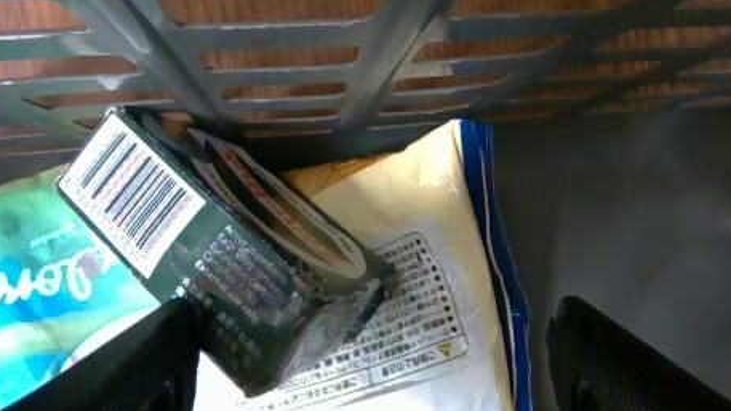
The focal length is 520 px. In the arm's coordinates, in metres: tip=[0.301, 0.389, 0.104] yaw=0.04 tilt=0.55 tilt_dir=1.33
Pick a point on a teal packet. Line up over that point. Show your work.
Teal packet: pixel (55, 296)
Going straight down, the gripper lands at: (352, 306)
Gap right in the picture ≈ -0.066 m
Gap up in the picture ≈ 0.000 m
Picture right, in the arm's axes = (cos(yaw), sin(yaw)) = (cos(0.04), sin(0.04)) = (0.999, 0.040)
Picture up, in the arm's axes = (-sin(yaw), cos(yaw)) = (-0.040, 0.999)
Move = gap right × picture right + gap up × picture up = -0.066 × (0.999, 0.040) + 0.000 × (-0.040, 0.999) = (-0.066, -0.003) m
Goal = tip + move = (0.301, 0.389) + (-0.066, -0.003) = (0.235, 0.386) m
Length of the move = √((-0.066)² + (-0.003)²) = 0.066 m
Lined up to begin with (within 0.02 m)? 0.066 ≥ 0.02, so no
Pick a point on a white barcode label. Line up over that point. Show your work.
White barcode label: pixel (119, 183)
Going straight down, the gripper lands at: (352, 306)
Gap right in the picture ≈ -0.049 m
Gap up in the picture ≈ 0.026 m
Picture right, in the arm's axes = (cos(yaw), sin(yaw)) = (cos(0.04), sin(0.04)) = (0.999, 0.040)
Picture up, in the arm's axes = (-sin(yaw), cos(yaw)) = (-0.040, 0.999)
Move = gap right × picture right + gap up × picture up = -0.049 × (0.999, 0.040) + 0.026 × (-0.040, 0.999) = (-0.050, 0.024) m
Goal = tip + move = (0.301, 0.389) + (-0.050, 0.024) = (0.251, 0.413) m
Length of the move = √((-0.050)² + 0.024²) = 0.055 m
Lined up to begin with (within 0.02 m)? 0.055 ≥ 0.02, so no
